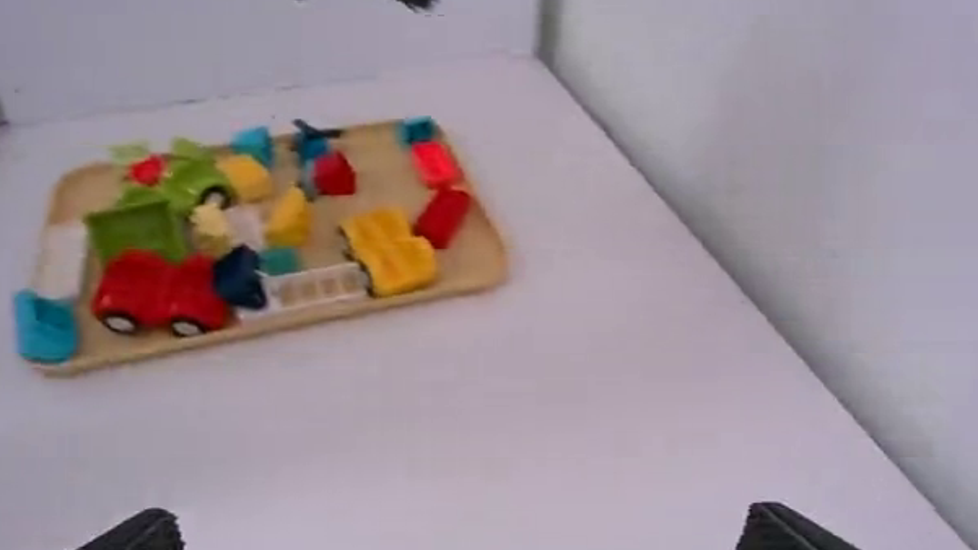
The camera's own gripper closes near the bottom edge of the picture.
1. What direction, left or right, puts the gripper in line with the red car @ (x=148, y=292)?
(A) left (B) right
(A)
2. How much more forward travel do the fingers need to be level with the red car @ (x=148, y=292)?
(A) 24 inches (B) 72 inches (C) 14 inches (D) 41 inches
(C)
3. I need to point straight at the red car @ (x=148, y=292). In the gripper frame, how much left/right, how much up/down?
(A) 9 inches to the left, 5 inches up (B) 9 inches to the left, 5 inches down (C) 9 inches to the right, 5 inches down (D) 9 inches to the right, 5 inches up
(B)
